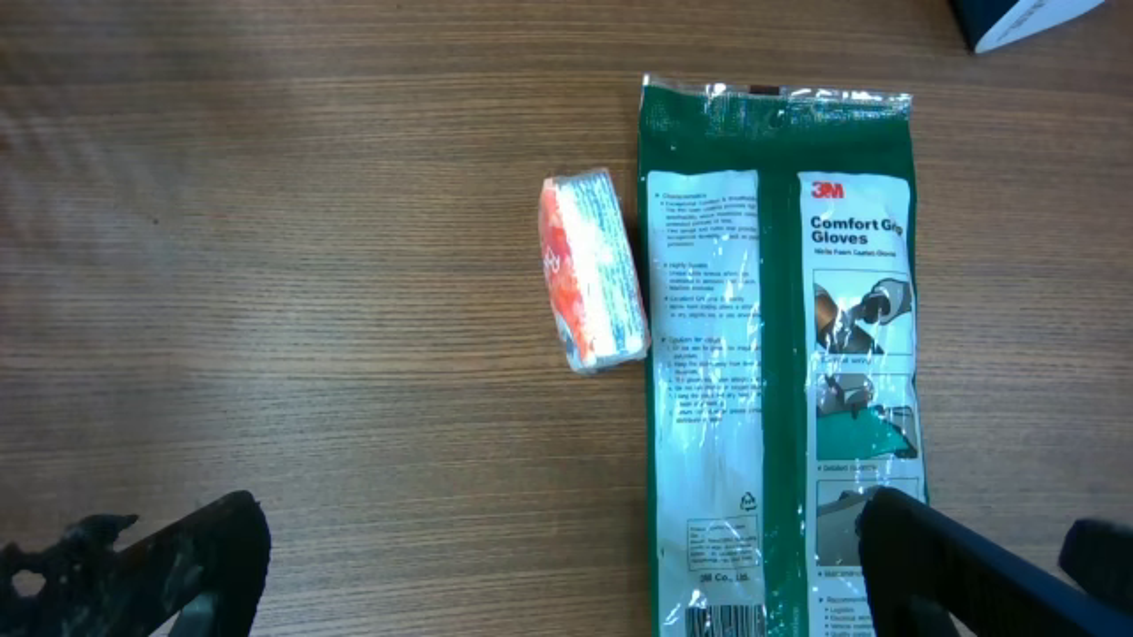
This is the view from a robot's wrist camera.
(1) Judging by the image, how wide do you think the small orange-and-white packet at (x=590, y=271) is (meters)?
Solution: 0.035 meters
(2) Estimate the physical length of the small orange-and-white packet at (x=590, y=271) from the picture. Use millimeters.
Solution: 73 millimeters
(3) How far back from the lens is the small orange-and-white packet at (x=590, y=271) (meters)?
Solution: 0.211 meters
